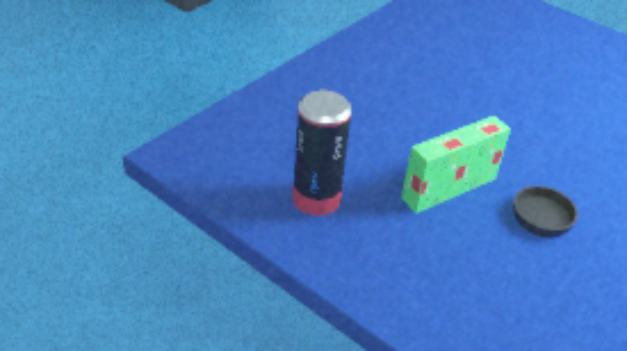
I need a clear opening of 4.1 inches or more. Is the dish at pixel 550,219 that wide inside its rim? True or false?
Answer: false
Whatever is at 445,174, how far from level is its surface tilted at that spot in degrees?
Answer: 90
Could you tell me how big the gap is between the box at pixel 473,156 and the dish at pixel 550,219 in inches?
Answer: 1.5
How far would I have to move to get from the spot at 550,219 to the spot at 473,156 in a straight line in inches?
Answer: 4.4
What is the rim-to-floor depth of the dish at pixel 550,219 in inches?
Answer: 0.5
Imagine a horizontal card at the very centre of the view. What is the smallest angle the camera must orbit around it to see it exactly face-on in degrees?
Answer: 48
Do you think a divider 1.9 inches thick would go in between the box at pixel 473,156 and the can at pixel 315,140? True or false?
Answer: true
